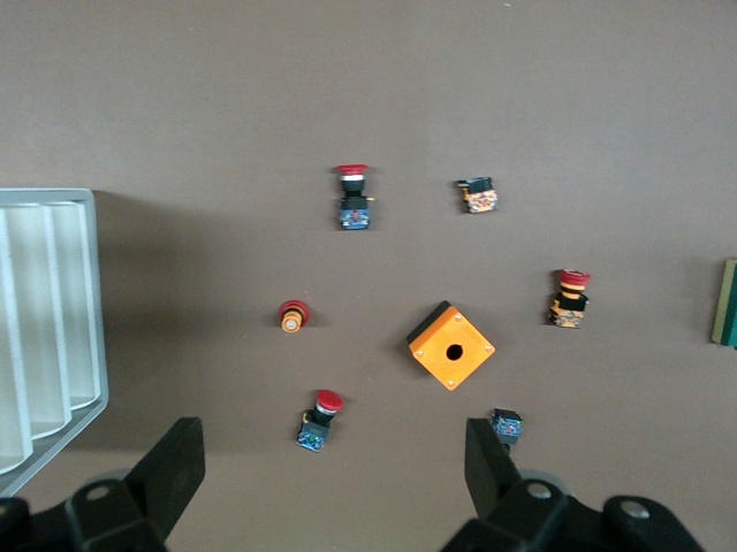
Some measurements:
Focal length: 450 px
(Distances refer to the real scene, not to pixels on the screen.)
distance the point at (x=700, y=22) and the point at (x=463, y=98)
The distance is about 0.311 m.
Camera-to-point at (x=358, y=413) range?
Around 0.624 m.
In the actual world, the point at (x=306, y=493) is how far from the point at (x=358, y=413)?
I get 0.146 m.
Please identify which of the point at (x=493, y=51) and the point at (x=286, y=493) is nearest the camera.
The point at (x=493, y=51), by the look of it.
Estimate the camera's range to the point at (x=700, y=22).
Approximately 0.552 m.
